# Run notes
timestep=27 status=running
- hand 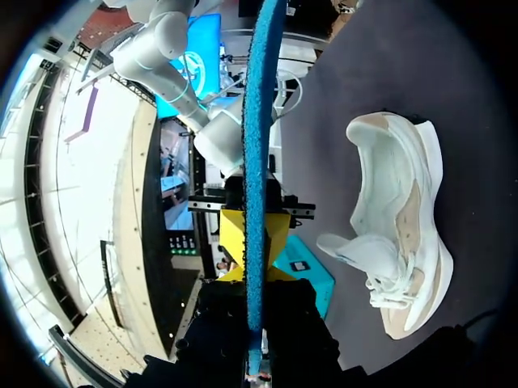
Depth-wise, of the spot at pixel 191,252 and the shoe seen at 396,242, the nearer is the shoe seen at 396,242.
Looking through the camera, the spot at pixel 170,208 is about 676.7 centimeters away.
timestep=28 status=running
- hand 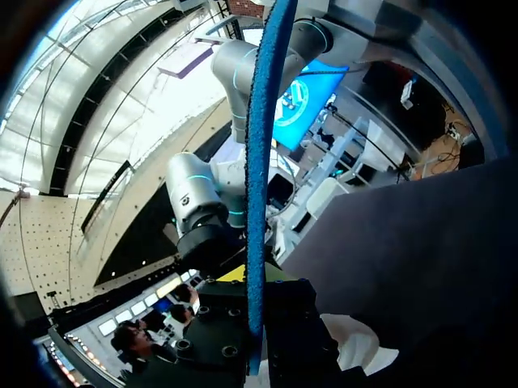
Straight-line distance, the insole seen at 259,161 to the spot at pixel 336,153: 215.8 centimeters.
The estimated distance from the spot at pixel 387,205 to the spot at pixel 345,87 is 145.0 centimeters.
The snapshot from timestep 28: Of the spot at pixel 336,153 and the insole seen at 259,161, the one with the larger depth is the spot at pixel 336,153.
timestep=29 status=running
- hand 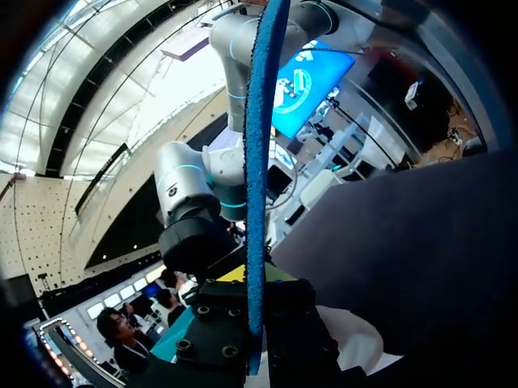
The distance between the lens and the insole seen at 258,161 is 5.5 centimeters.
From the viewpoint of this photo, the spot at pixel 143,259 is 590.8 centimeters away.
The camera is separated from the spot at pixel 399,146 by 128.2 centimeters.
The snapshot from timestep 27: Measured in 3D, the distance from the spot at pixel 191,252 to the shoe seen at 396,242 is 824.1 centimeters.
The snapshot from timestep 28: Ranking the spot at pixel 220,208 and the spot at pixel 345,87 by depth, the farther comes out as the spot at pixel 345,87.
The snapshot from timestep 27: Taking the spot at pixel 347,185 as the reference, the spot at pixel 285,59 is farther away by 102.4 centimeters.
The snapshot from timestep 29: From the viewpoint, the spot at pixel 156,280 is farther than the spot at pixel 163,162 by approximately 514.5 centimeters.
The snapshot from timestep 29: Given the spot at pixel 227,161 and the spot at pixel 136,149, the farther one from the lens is the spot at pixel 136,149.
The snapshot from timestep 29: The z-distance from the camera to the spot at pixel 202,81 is 469.6 centimeters.
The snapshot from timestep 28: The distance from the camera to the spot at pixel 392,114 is 111.5 centimeters.
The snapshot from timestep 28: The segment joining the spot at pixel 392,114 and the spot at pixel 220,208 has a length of 180.4 centimeters.
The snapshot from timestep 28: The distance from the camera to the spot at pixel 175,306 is 147.5 centimeters.
